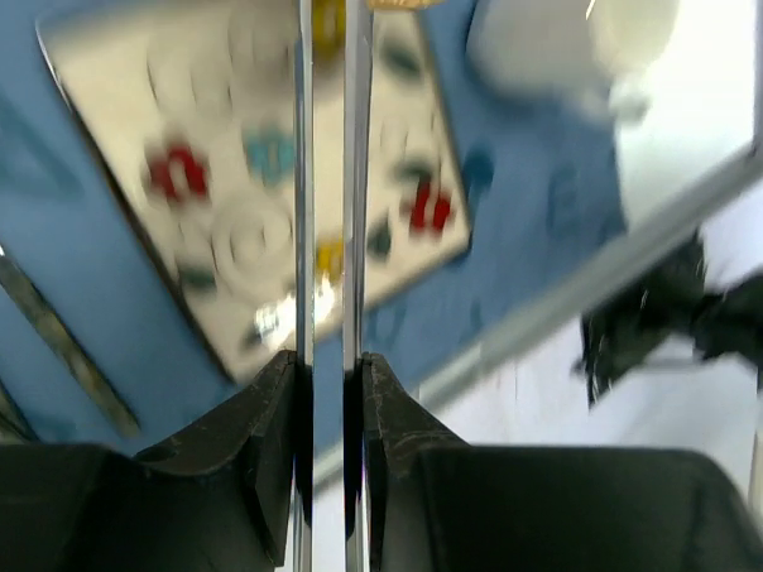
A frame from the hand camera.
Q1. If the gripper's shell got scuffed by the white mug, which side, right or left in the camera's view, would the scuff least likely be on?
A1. left

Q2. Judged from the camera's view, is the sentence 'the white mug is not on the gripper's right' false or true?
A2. false

